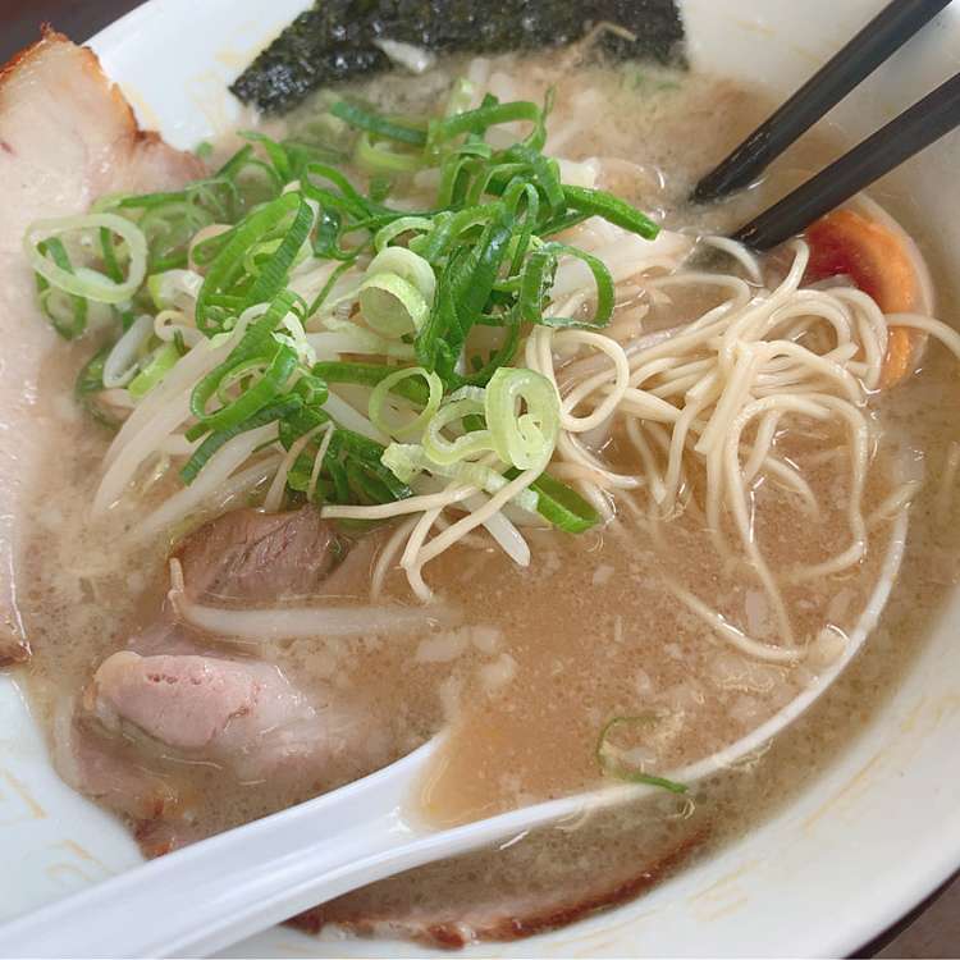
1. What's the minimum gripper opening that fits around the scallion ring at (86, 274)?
about 1.5 cm
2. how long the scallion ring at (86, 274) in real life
about 2.2 cm
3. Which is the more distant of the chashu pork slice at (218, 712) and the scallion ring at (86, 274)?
the scallion ring
